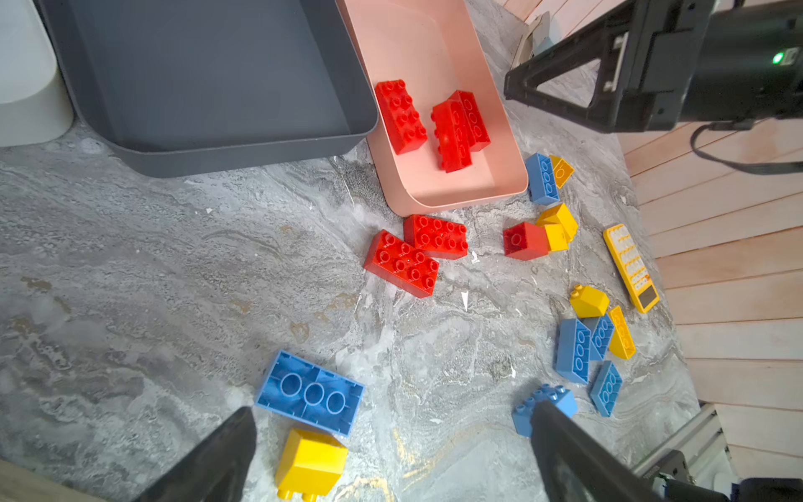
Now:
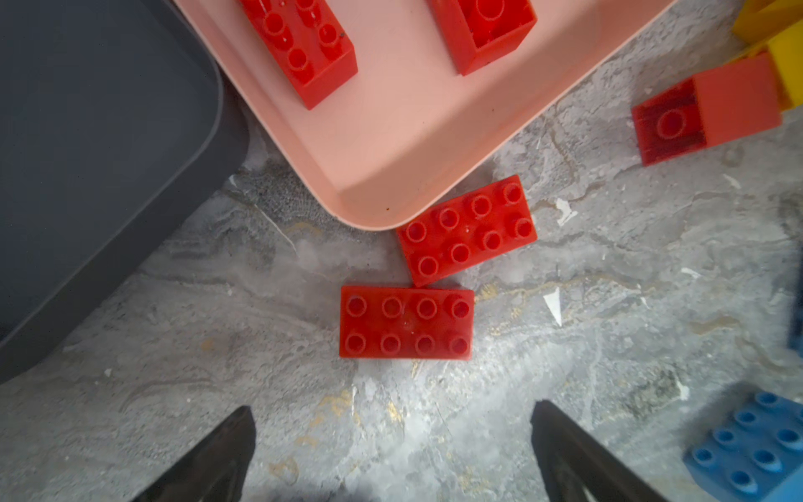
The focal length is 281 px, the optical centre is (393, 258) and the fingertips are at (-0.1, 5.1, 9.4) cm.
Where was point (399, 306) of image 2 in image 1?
[408, 250]
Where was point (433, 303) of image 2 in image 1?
[423, 257]
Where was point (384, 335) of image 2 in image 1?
[398, 260]
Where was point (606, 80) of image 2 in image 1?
[495, 215]
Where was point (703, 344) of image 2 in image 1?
[522, 350]
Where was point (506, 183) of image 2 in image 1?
[459, 225]
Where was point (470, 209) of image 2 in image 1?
[445, 226]
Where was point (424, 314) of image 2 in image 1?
[418, 260]
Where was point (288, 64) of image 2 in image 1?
[400, 131]
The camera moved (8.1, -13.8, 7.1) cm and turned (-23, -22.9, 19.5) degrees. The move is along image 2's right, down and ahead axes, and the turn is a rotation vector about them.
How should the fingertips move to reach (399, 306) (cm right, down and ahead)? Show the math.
Same point in image 1: (408, 250)
Lens distortion: small
Without the rotation = (408, 250) rotated by (23, 22.9, -19.5) degrees = (511, 94)
Disparity in y = 94 - 306 = -212 px
Pixels from centre = 94 - 258 = -164 px
Depth = (focal length × move down - pixels from centre × move ahead) / disparity = (281 × (-13.8) - (-164) × 7.1) / (-212) = (-3877.8 - (-1164.4)) / (-212) = -2713.4 / (-212) = 12.8 cm
Right of the camera ≈ 0.3 cm
Down from the camera ≈ 2.0 cm
Offset = (right, down, depth) - fingertips = (0.3, 2.0, 12.8) - (-0.1, 5.1, 9.4) = (0.4, -3.1, 3.4) cm
Would closing now pinch that exact spot? no
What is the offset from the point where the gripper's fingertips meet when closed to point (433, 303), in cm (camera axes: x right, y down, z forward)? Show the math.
Same point in image 1: (423, 257)
Lens distortion: small
Without the rotation = (423, 257) rotated by (23, 22.9, -19.5) degrees = (533, 93)
Disparity in y = 93 - 303 = -210 px
Pixels from centre = 93 - 258 = -165 px
Depth = (focal length × move down - pixels from centre × move ahead) / disparity = (281 × (-13.8) - (-165) × 7.1) / (-210) = (-3877.8 - (-1171.5)) / (-210) = -2706.3 / (-210) = 12.9 cm
Right of the camera ≈ 1.8 cm
Down from the camera ≈ 1.9 cm
Offset = (right, down, depth) - fingertips = (1.8, 1.9, 12.9) - (-0.1, 5.1, 9.4) = (1.9, -3.2, 3.5) cm
Would closing now pinch that exact spot? no
